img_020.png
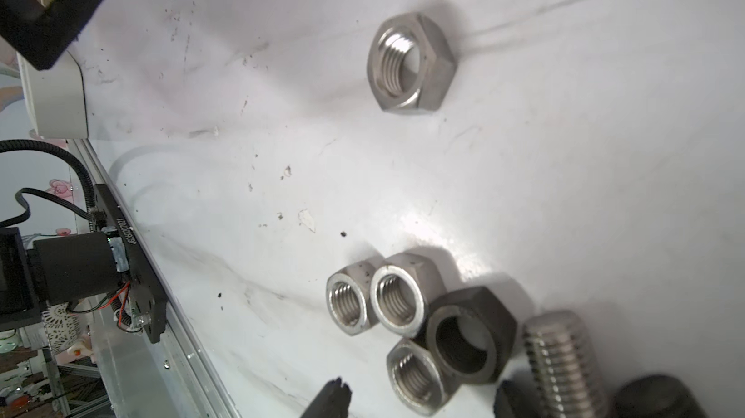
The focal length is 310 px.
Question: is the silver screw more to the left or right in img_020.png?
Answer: Right

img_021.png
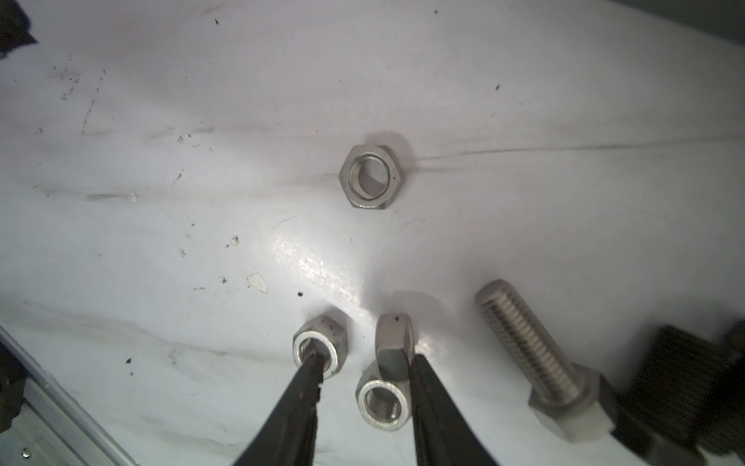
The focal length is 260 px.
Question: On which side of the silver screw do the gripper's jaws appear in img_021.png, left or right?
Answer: Left

